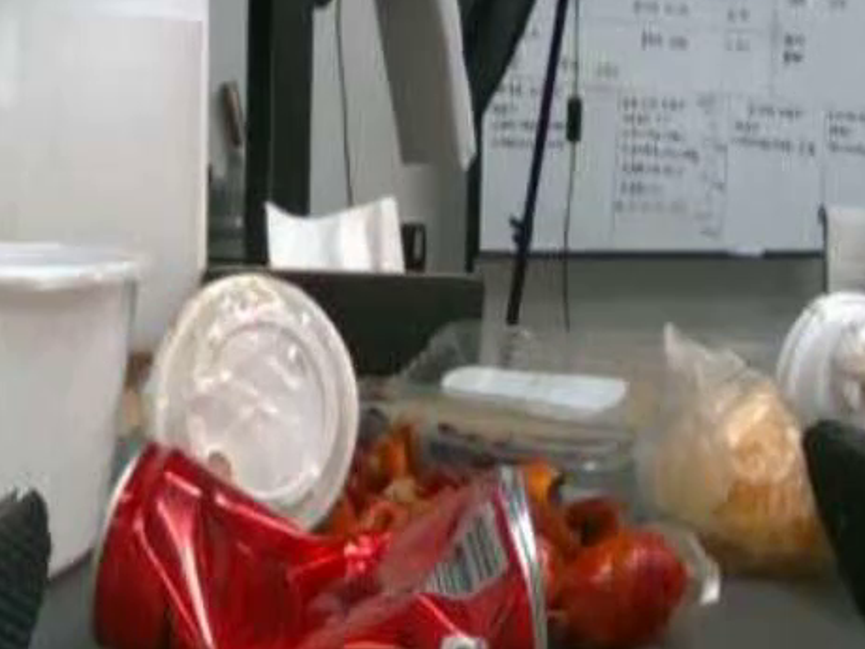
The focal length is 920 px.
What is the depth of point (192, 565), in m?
0.27
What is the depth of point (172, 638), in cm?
26.1
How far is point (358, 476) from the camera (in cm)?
43.9
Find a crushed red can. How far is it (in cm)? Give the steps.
Pixel: (209, 587)
Edge pixels: (98, 555), (543, 586)
Size in the image = √((543 − 98)² + (586 − 555)²) = 446 px
True size ≈ 12.8 cm
Depth = focal length × true size ÷ size in the image = 920 × 12.8 ÷ 446 = 26.4 cm
